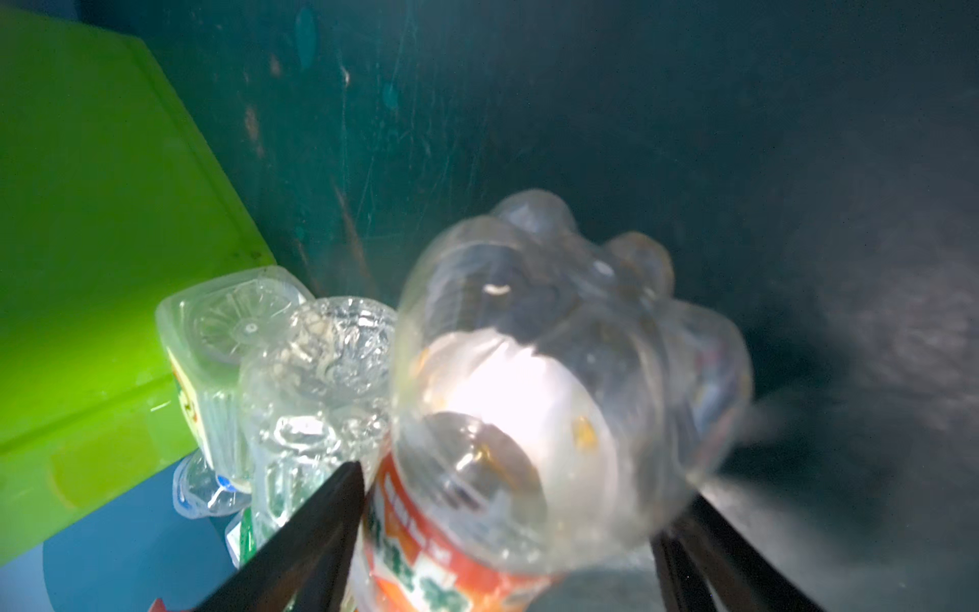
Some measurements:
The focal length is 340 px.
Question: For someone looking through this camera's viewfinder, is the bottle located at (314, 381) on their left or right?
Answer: left

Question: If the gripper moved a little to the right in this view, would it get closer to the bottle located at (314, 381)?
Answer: no

